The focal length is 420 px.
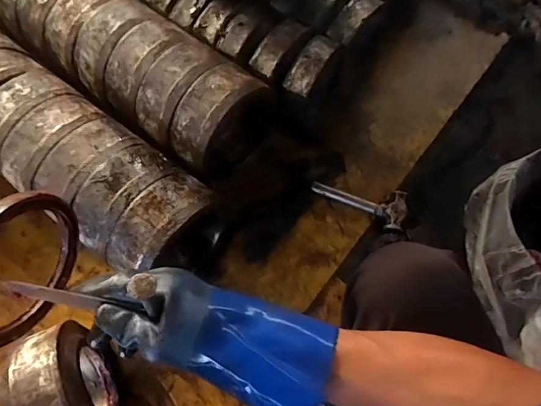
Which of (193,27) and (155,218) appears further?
(193,27)

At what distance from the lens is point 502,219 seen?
739mm

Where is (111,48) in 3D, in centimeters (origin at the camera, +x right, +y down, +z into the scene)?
(-30.7, -29.5, 83.8)

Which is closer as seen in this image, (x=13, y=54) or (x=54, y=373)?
(x=54, y=373)

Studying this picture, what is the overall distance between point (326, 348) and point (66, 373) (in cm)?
45.2

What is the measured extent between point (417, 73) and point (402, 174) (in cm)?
25.9

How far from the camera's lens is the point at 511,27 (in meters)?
1.151

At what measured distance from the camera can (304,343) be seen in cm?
33.0

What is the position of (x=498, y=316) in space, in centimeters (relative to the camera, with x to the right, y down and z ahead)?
(42.5, 21.3, 76.8)

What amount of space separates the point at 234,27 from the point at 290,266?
52.0 cm

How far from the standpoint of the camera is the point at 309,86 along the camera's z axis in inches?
33.96

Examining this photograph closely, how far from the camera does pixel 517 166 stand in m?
0.749

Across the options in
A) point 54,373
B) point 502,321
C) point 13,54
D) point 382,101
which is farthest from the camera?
point 382,101

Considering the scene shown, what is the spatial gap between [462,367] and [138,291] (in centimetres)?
24.9

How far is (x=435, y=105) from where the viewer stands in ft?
3.419

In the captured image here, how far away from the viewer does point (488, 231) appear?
773 millimetres

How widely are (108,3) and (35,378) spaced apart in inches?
28.19

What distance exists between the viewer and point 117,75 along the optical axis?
0.838 metres

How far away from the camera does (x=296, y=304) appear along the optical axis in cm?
84.8

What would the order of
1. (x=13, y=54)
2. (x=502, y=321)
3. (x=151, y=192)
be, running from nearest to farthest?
(x=151, y=192), (x=502, y=321), (x=13, y=54)

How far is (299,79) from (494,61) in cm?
57.7

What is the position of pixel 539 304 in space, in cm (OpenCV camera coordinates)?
(46.2, 17.5, 70.8)
